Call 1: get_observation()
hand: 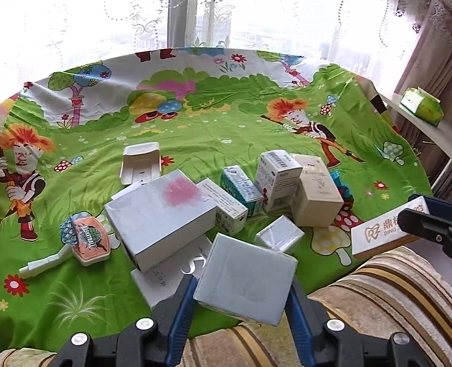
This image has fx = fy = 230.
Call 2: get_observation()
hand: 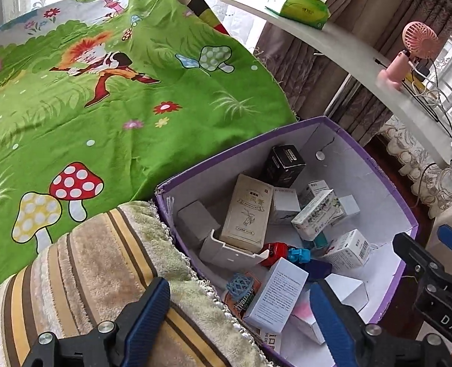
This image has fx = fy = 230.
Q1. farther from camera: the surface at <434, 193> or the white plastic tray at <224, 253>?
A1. the surface at <434, 193>

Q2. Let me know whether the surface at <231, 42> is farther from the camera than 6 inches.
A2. yes

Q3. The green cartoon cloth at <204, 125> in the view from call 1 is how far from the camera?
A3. 18.7 inches

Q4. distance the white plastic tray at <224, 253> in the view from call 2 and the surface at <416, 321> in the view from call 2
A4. 49.9 inches

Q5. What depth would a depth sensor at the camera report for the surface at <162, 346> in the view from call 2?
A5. 3.3 inches

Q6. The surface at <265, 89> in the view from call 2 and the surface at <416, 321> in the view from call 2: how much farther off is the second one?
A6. 15.8 inches

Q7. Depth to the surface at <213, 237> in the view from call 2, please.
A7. 10.4 inches

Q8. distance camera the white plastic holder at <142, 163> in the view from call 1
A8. 13.8 inches

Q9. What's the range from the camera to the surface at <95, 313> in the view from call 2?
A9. 3.3 inches

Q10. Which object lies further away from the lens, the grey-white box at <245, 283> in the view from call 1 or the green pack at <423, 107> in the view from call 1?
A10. the green pack

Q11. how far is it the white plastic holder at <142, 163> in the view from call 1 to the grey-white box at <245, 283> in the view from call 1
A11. 12.0 inches

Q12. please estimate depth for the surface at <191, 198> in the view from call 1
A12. 8.4 inches

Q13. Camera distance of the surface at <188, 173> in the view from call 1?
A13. 13.9 inches

